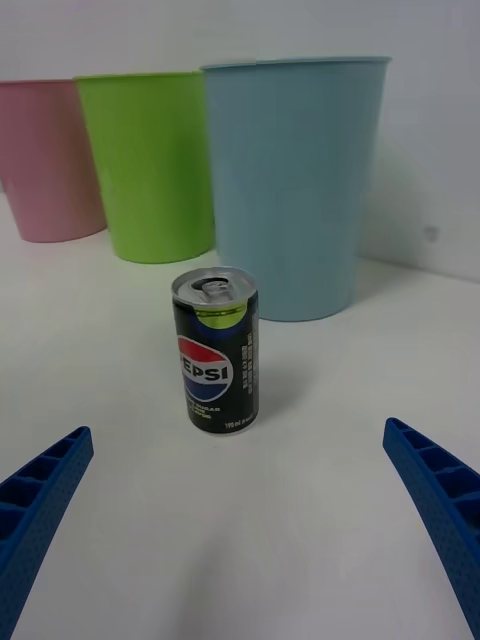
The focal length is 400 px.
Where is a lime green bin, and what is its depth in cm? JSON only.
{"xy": [150, 165], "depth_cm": 46.5}
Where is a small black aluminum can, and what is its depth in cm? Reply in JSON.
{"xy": [216, 349], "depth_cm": 23.3}
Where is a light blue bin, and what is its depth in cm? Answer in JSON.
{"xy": [290, 185], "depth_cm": 32.2}
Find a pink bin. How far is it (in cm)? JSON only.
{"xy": [48, 161], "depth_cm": 56.3}
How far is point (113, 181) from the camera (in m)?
0.486
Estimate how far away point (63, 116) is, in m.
0.547
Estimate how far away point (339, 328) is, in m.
0.381
